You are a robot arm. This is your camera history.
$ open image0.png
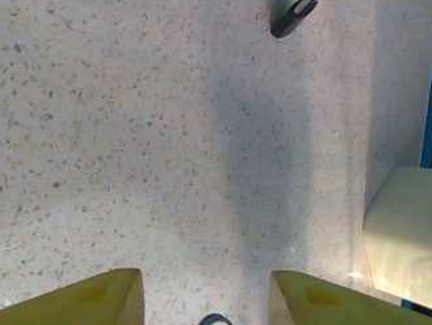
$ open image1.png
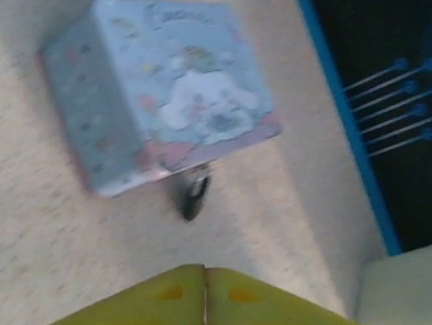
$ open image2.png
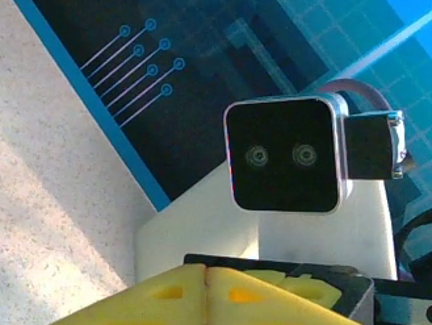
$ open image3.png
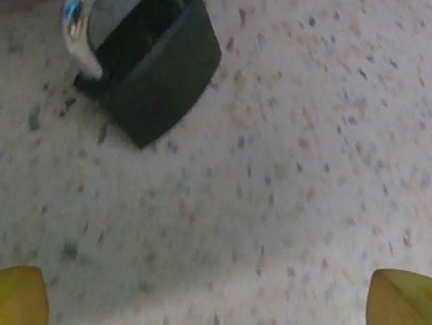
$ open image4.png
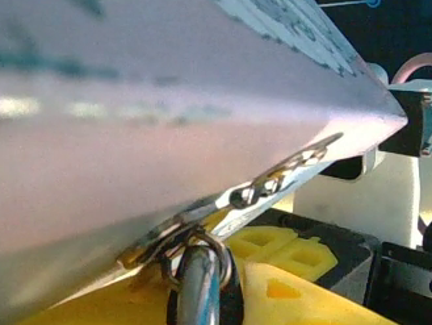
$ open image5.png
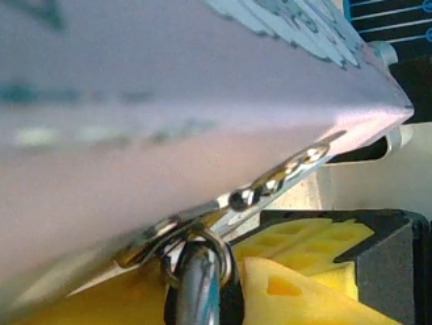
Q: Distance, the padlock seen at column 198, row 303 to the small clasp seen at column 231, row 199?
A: Best guess: 0.023 m.
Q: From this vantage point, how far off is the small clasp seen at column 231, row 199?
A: About 0.089 m.
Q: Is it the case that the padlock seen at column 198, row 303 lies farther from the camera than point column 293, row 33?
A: no
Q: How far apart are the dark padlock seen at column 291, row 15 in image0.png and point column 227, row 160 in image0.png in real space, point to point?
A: About 0.118 m, straight-line.
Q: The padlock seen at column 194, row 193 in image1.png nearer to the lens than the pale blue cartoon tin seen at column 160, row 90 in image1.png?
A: no
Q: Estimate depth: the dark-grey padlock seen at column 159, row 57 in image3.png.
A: Depth: 0.102 m.
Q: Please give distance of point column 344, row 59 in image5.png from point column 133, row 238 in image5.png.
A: Roughly 0.066 m in a straight line.
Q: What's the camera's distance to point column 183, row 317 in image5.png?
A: 0.069 m or so.
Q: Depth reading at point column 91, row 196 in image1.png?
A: Close to 0.371 m.
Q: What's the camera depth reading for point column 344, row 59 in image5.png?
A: Point column 344, row 59 in image5.png sits about 0.114 m away.
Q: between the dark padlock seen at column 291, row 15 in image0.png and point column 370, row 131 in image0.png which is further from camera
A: The more distant is point column 370, row 131 in image0.png.
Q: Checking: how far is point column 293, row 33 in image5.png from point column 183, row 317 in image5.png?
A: About 0.058 m, straight-line.
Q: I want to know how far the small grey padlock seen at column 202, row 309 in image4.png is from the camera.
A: I'd estimate 0.070 m.
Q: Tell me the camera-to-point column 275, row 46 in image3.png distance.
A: Roughly 0.140 m.
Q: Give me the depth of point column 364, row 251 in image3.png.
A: Point column 364, row 251 in image3.png sits about 0.153 m away.
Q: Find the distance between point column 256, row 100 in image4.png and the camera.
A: About 0.072 m from the camera.
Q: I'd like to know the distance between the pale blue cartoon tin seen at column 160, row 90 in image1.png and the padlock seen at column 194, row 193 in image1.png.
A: I'd say 0.105 m.
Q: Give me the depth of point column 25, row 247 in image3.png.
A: Approximately 0.117 m.
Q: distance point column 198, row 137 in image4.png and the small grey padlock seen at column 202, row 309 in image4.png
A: approx 0.023 m
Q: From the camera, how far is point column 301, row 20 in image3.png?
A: The depth is 0.143 m.
